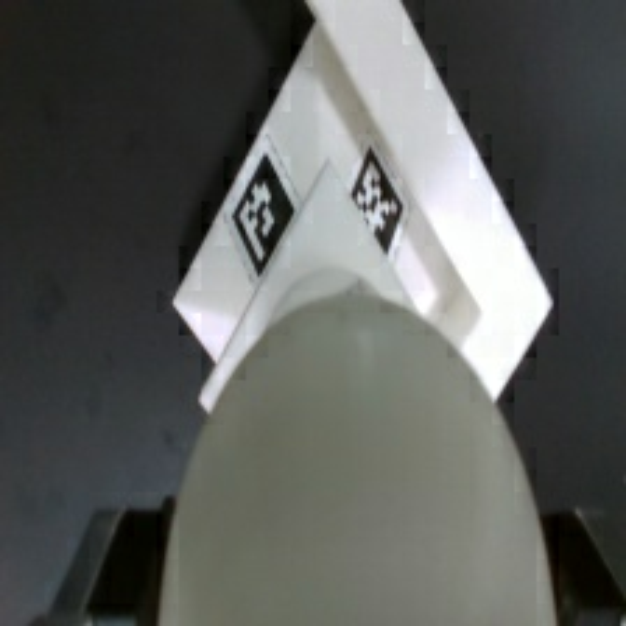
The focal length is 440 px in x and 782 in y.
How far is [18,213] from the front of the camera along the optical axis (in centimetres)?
18.1

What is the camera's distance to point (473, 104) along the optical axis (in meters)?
0.185

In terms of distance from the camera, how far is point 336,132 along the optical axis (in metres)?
0.166

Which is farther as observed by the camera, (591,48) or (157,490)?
(157,490)

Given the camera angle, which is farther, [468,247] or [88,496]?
[88,496]

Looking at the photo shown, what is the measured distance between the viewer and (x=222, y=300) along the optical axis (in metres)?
0.175

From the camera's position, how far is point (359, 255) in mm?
127

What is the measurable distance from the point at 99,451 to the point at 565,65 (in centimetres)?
22.5

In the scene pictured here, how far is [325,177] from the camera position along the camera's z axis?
12.4 cm

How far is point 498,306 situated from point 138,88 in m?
0.149

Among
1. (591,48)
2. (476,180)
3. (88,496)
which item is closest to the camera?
(476,180)

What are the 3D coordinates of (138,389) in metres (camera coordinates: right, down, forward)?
(-0.080, 0.021, 0.198)

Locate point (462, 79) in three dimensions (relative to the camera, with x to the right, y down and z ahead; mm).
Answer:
(60, -53, 183)

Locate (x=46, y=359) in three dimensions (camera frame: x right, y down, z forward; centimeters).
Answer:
(-11.8, 1.3, 19.3)

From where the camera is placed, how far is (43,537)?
20.9cm

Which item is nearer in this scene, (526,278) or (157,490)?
(526,278)

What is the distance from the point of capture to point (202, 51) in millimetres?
175

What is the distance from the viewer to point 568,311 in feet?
0.673

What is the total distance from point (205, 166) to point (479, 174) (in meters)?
0.107

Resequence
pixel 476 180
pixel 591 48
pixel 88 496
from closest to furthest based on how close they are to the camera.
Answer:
pixel 476 180 < pixel 591 48 < pixel 88 496

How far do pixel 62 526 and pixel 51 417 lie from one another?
3.2 cm

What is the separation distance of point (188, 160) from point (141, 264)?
33 millimetres

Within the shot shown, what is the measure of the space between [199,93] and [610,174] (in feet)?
0.583
